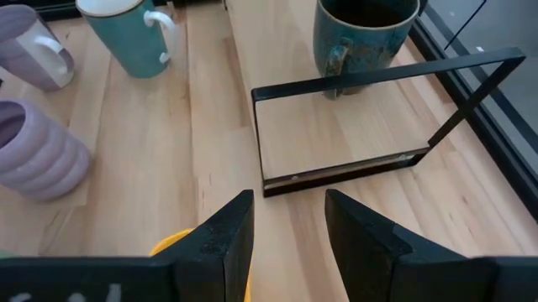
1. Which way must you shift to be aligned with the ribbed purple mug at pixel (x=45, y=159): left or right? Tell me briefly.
Easy: left.
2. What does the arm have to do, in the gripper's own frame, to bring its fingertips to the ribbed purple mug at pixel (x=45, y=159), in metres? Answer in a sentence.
Move the gripper 0.255 m left, 0.056 m down and 0.180 m forward.
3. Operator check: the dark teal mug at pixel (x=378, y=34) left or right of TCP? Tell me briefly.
From what I can see, right.
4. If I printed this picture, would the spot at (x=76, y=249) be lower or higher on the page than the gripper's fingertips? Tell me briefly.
In the picture, the spot at (x=76, y=249) appears lower than the gripper's fingertips.
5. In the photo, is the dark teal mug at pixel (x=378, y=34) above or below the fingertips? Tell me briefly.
The dark teal mug at pixel (x=378, y=34) appears above the fingertips in the photo.
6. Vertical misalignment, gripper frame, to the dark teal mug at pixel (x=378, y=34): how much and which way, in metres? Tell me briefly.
The dark teal mug at pixel (x=378, y=34) is 0.070 m up.
